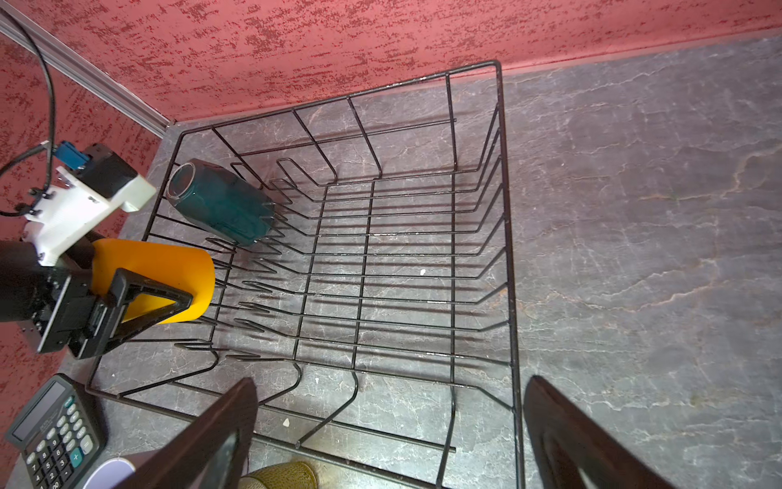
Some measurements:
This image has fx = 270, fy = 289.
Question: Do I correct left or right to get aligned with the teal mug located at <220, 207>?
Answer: left

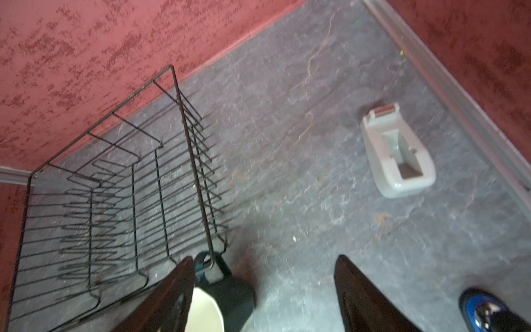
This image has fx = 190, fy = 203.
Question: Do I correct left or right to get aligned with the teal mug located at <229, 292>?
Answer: left

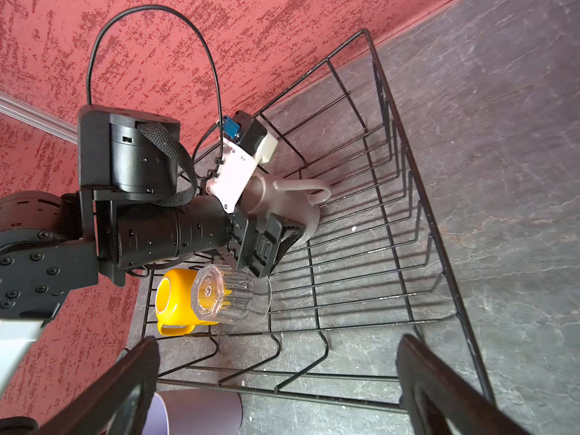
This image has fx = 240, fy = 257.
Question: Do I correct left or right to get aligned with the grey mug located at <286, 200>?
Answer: right

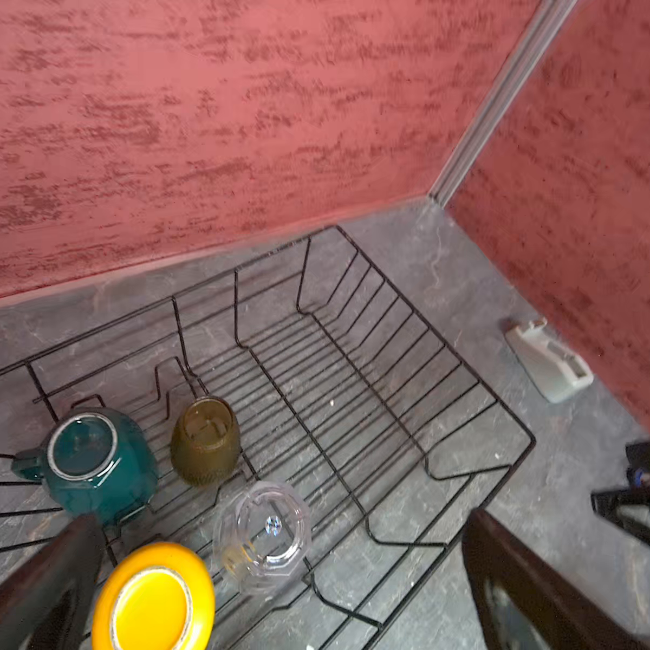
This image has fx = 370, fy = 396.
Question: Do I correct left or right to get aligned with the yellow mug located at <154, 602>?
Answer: left

